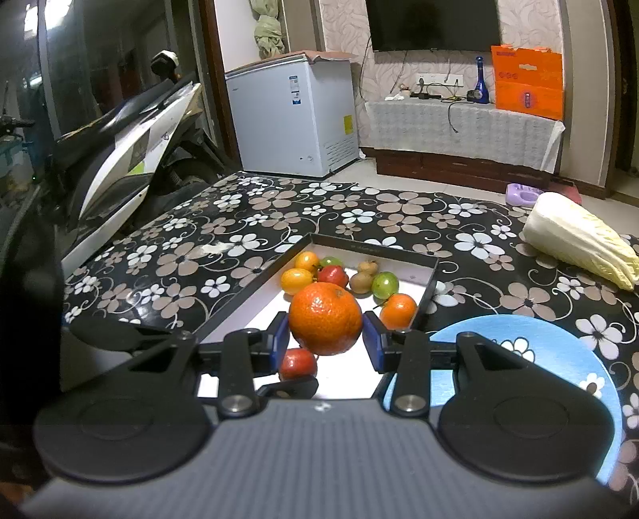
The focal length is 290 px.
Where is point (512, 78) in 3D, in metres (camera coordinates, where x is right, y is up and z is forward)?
(1.015, 0.904, 1.170)

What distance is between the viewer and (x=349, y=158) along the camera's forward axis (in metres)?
2.239

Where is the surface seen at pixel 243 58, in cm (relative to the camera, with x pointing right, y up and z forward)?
(-68.5, 157.3, 207.0)

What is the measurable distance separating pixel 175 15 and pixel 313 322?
2.631 m

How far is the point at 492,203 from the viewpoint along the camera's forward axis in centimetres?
49.5

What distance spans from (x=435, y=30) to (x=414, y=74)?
0.392 m

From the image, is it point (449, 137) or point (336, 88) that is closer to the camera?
point (449, 137)

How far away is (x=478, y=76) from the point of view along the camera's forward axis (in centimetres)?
148.0

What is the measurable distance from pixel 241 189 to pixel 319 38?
201.7 centimetres

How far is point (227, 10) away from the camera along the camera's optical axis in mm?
1757

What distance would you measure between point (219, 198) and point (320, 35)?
2071mm

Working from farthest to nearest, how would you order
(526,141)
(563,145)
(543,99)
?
(563,145)
(526,141)
(543,99)

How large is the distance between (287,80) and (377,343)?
1.978m

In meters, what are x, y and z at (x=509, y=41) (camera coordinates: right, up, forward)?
(1.221, 1.347, 1.312)

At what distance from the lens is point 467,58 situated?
5.048 feet

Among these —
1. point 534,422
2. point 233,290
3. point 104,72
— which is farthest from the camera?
point 104,72

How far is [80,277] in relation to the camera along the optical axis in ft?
1.494

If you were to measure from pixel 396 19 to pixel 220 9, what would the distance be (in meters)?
1.374

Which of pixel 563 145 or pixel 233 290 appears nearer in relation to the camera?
pixel 233 290

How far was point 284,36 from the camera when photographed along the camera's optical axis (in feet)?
6.911

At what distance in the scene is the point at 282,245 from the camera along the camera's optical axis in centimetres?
46.3

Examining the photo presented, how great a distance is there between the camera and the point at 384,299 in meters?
0.311
